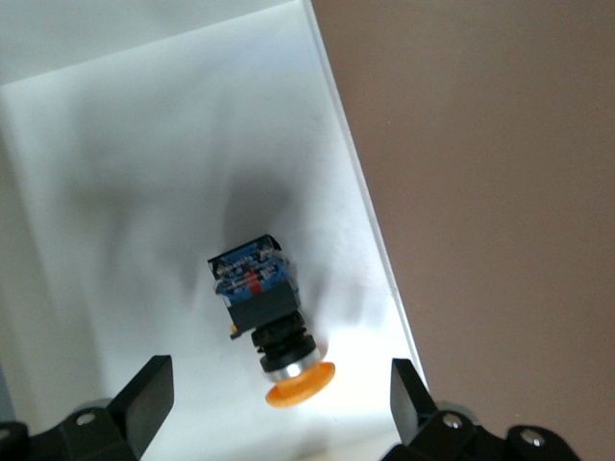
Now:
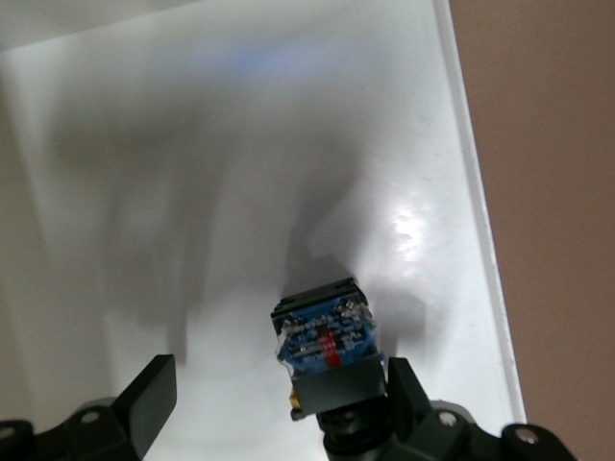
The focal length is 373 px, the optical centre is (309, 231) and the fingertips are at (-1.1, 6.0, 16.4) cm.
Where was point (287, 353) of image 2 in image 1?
[222, 288]
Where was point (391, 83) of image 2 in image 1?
[289, 94]
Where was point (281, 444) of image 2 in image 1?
[226, 364]
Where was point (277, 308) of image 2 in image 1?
[213, 257]
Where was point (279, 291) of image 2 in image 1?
[219, 251]
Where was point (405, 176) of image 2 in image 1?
[305, 160]
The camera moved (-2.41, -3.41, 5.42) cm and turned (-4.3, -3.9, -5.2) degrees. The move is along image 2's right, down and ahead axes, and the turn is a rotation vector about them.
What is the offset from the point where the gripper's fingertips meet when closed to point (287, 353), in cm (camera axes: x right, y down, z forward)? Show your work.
In image 1: (222, 288)
Lens distortion: small
Without the rotation = (222, 288) rotated by (4.3, 3.9, 5.2) degrees = (246, 252)
Parallax in y = 252 − 353 = -101 px
Pixels from centre = 252 − 231 = 21 px
Depth = (focal length × move down − pixels from centre × move ahead) ÷ parallax = (373 × (-3.41) − 21 × 5.42) ÷ (-101) = (-1271.93 − 113.82) ÷ (-101) = -1385.75 ÷ (-101) = 13.7 cm
Right of the camera = (x − centre x) × depth ÷ focal length = (287 − 309) × 13.7 ÷ 373 = -0.8 cm
Down from the camera = (y − centre y) × depth ÷ focal length = (353 − 231) × 13.7 ÷ 373 = 4.5 cm
From the fingertips = (right, down, depth) − fingertips = (-0.8, 4.5, 13.7) − (-1.1, 6.0, 16.4) = (0.3, -1.5, -2.7) cm
If I closed now, would that point be between the fingertips? maybe
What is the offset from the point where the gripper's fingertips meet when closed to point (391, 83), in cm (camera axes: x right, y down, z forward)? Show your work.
In image 1: (289, 94)
Lens distortion: small
Without the rotation = (289, 94) rotated by (4.3, 3.9, 5.2) degrees = (328, 61)
Parallax in x = 328 − 391 = -63 px
Pixels from centre = 328 − 309 = 19 px
Depth = (focal length × move right − pixels from centre × move ahead) ÷ parallax = (373 × (-2.41) − 19 × 5.42) ÷ (-63) = (-898.93 − 102.98) ÷ (-63) = -1001.91 ÷ (-63) = 15.9 cm
Right of the camera = (x − centre x) × depth ÷ focal length = (391 − 309) × 15.9 ÷ 373 = 3.5 cm
Down from the camera = (y − centre y) × depth ÷ focal length = (83 − 231) × 15.9 ÷ 373 = -6.3 cm
From the fingertips = (right, down, depth) − fingertips = (3.5, -6.3, 15.9) − (-1.1, 6.0, 16.4) = (4.6, -12.3, -0.5) cm
If I closed now, would that point be between the fingertips? no
